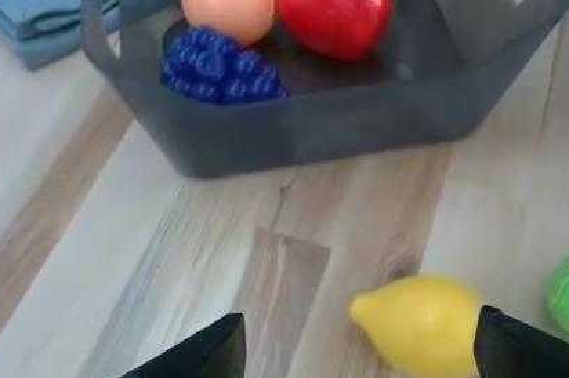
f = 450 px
side offset from the jaws to the yellow toy lemon at pixel <415, 316>: Right: 28 millimeters.
forward gripper travel left to the red pepper at pixel <337, 26>: 161 millimeters.
in-hand camera vertical offset from the gripper's centerline to the red pepper at pixel <337, 26>: Up: 87 millimeters.
